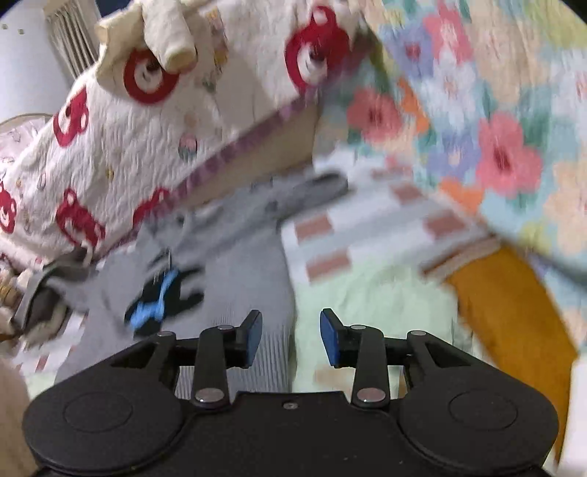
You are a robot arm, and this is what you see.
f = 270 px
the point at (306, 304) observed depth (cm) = 34.6
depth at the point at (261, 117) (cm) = 62.0
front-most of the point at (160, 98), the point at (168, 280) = point at (168, 280)
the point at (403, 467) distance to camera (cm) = 3.6
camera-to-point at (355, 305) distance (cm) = 31.5
